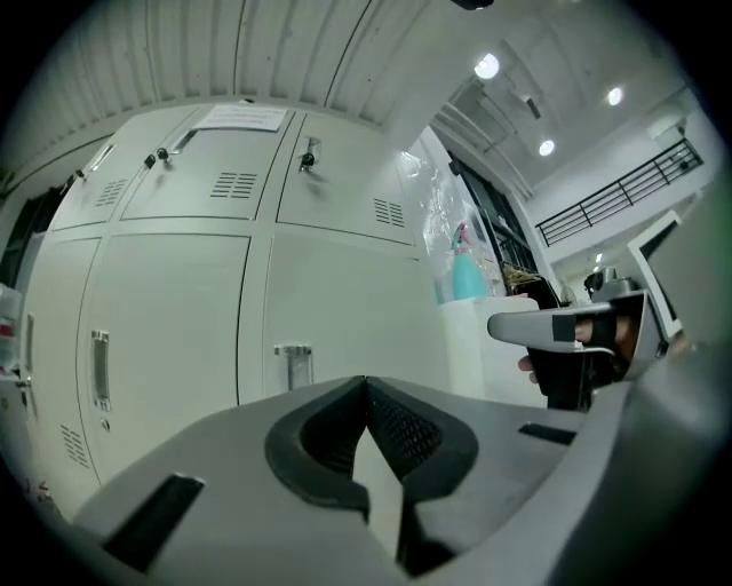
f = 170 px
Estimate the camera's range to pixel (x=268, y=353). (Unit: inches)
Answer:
7.2 inches.
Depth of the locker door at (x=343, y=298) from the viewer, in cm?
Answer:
24.2 centimeters.
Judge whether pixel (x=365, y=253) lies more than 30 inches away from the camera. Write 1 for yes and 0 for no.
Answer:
0
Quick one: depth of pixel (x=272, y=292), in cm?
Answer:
20.4 centimeters.
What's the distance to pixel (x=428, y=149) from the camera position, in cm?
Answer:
170.9 centimeters.
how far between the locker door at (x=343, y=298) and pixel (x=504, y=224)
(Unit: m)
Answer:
4.086 meters.
